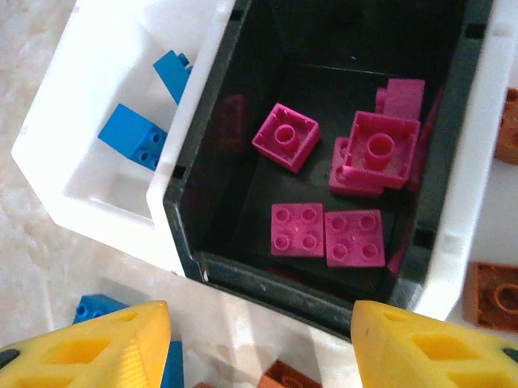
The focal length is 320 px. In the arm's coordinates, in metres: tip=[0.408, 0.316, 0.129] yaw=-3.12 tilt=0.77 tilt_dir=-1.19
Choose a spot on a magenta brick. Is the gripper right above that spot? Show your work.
Magenta brick: at (354, 244)
Spot straight below the gripper: (307, 302)
Offset right in the image ≈ 0.025 m
Offset up in the image ≈ 0.030 m
Image right, in the arm's axes = (cos(yaw), sin(yaw)) = (cos(-3.12), sin(-3.12)) = (-1.000, -0.022)
Image up, in the arm's axes = (-sin(yaw), cos(yaw)) = (0.022, -1.000)
Move = offset right · image right + offset up · image up = 0.025 · (-1.000, -0.022) + 0.030 · (0.022, -1.000) = (-0.024, -0.031) m
Target = tip + move = (0.408, 0.316) + (-0.024, -0.031) = (0.384, 0.285) m
Distance to move = √((-0.024)² + (-0.031)²) = 0.039 m
Lined up (within 0.02 m)? 0.039 ≥ 0.02, so no
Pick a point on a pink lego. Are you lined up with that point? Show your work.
Pink lego: at (288, 135)
Spot straight below the gripper: (307, 302)
Offset right in the image ≈ -0.012 m
Offset up in the image ≈ 0.103 m
Image right, in the arm's axes = (cos(yaw), sin(yaw)) = (cos(-3.12), sin(-3.12)) = (-1.000, -0.022)
Image up, in the arm's axes = (-sin(yaw), cos(yaw)) = (0.022, -1.000)
Move = offset right · image right + offset up · image up = -0.012 · (-1.000, -0.022) + 0.103 · (0.022, -1.000) = (0.014, -0.103) m
Target = tip + move = (0.408, 0.316) + (0.014, -0.103) = (0.422, 0.213) m
Distance to move = √(0.014² + (-0.103)²) = 0.104 m
Lined up (within 0.02 m)? 0.104 ≥ 0.02, so no
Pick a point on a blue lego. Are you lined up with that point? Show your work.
Blue lego: at (130, 133)
Spot straight below the gripper: (307, 302)
Offset right in the image ≈ -0.127 m
Offset up in the image ≈ 0.115 m
Image right, in the arm's axes = (cos(yaw), sin(yaw)) = (cos(-3.12), sin(-3.12)) = (-1.000, -0.022)
Image up, in the arm's axes = (-sin(yaw), cos(yaw)) = (0.022, -1.000)
Move = offset right · image right + offset up · image up = -0.127 · (-1.000, -0.022) + 0.115 · (0.022, -1.000) = (0.130, -0.112) m
Target = tip + move = (0.408, 0.316) + (0.130, -0.112) = (0.538, 0.204) m
Distance to move = √(0.130² + (-0.112)²) = 0.172 m
Lined up (within 0.02 m)? 0.172 ≥ 0.02, so no
